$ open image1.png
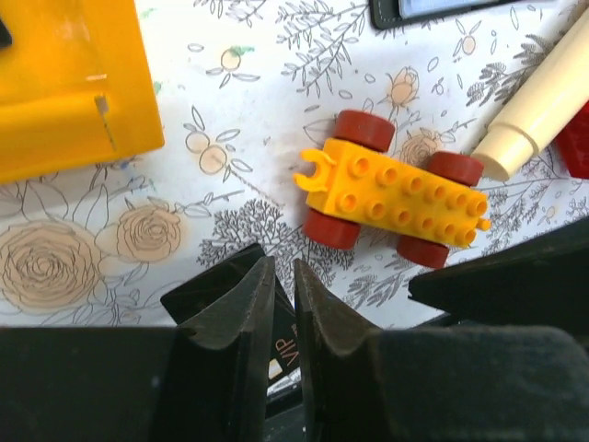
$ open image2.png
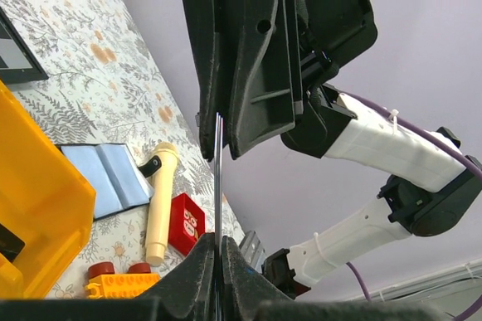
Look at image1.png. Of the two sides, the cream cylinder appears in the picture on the right.
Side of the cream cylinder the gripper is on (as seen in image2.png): right
